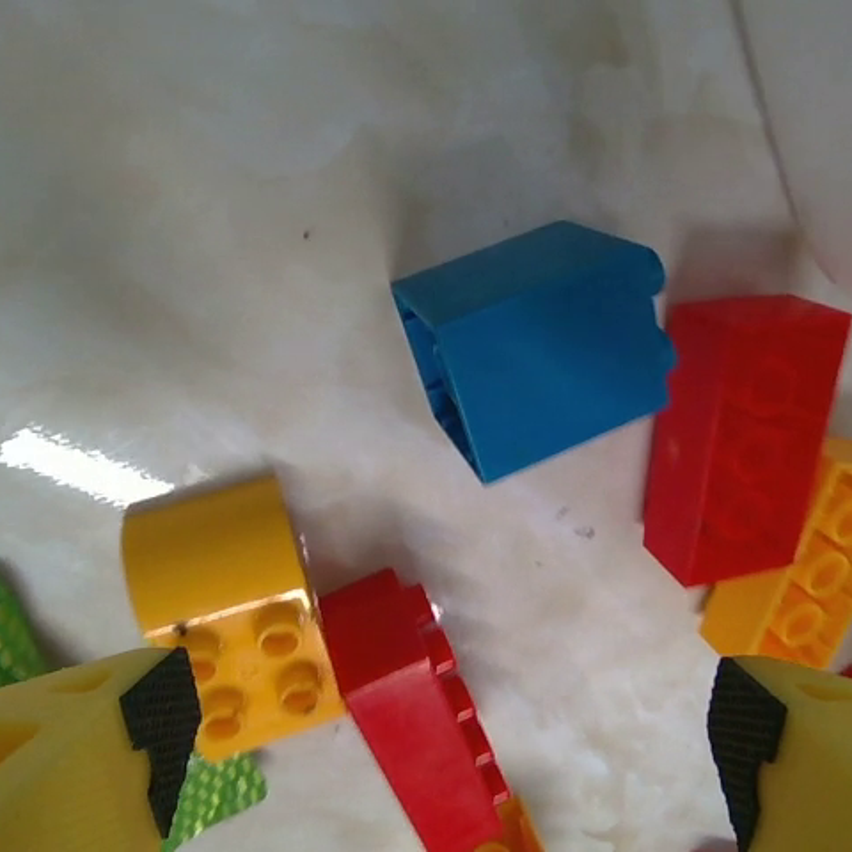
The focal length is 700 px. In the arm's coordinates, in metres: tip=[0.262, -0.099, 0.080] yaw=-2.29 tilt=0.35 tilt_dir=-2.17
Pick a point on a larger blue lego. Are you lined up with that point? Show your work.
Larger blue lego: at (540, 347)
Going straight down, the gripper lands at: (348, 474)
Gap right in the image ≈ 0.027 m
Gap up in the image ≈ 0.034 m
Image right, in the arm's axes = (cos(yaw), sin(yaw)) = (cos(-2.29), sin(-2.29)) = (-0.659, -0.752)
Image up, in the arm's axes = (-sin(yaw), cos(yaw)) = (0.752, -0.659)
Move = gap right × image right + gap up × image up = 0.027 × (-0.659, -0.752) + 0.034 × (0.752, -0.659) = (0.008, -0.043) m
Target = tip + move = (0.262, -0.099) + (0.008, -0.043) = (0.270, -0.142) m
Length of the move = √(0.008² + (-0.043)²) = 0.044 m
Lined up (within 0.02 m)? 0.044 ≥ 0.02, so no
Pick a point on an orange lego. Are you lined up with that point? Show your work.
Orange lego: at (785, 613)
Going straight down, the gripper lands at: (348, 474)
Gap right in the image ≈ 0.109 m
Gap up in the image ≈ -0.048 m
Image right, in the arm's axes = (cos(yaw), sin(yaw)) = (cos(-2.29), sin(-2.29)) = (-0.659, -0.752)
Image up, in the arm's axes = (-sin(yaw), cos(yaw)) = (0.752, -0.659)
Move = gap right × image right + gap up × image up = 0.109 × (-0.659, -0.752) + (-0.048) × (0.752, -0.659) = (-0.108, -0.050) m
Target = tip + move = (0.262, -0.099) + (-0.108, -0.050) = (0.154, -0.149) m
Length of the move = √((-0.108)² + (-0.050)²) = 0.119 m
Lined up (within 0.02 m)? 0.119 ≥ 0.02, so no
